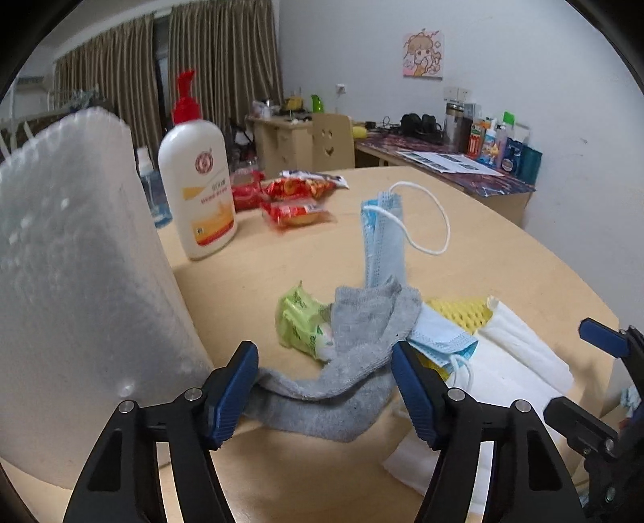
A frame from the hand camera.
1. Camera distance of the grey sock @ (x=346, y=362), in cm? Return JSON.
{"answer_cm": 11.8}
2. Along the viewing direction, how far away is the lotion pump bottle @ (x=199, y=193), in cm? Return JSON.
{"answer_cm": 21.0}
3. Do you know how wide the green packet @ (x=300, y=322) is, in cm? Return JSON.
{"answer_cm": 3.7}
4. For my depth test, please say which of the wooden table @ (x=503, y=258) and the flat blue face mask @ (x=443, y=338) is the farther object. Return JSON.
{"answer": "wooden table"}
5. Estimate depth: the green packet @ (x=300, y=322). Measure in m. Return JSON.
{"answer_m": 0.144}
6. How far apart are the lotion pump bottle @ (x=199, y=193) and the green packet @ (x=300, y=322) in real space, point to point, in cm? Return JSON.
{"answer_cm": 16.7}
